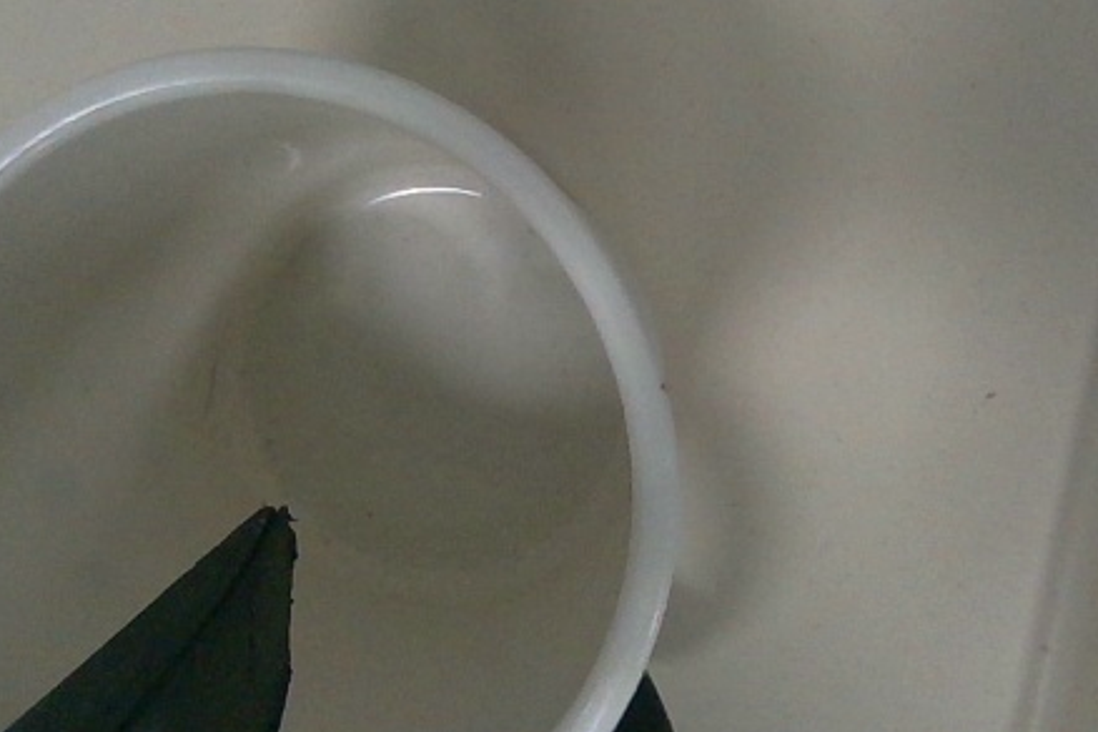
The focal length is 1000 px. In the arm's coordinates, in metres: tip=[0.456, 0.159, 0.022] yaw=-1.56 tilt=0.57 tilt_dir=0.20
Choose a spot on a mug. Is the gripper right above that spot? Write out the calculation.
Mug: pixel (244, 279)
Spot straight below the gripper: (658, 502)
Offset right in the image: about -0.081 m
Offset up in the image: about 0.027 m
Image right, in the arm's axes = (cos(yaw), sin(yaw)) = (cos(-1.56), sin(-1.56)) = (0.011, -1.000)
Image up, in the arm's axes = (-sin(yaw), cos(yaw)) = (1.000, 0.011)
Move = offset right * image right + offset up * image up = -0.081 * (0.011, -1.000) + 0.027 * (1.000, 0.011) = (0.026, 0.081) m
Goal = tip + move = (0.456, 0.159) + (0.026, 0.081) = (0.482, 0.240) m
Length of the move = sqrt(0.026^2 + 0.081^2) = 0.085 m
Lined up (within 0.02 m)? 0.085 >= 0.02, so no
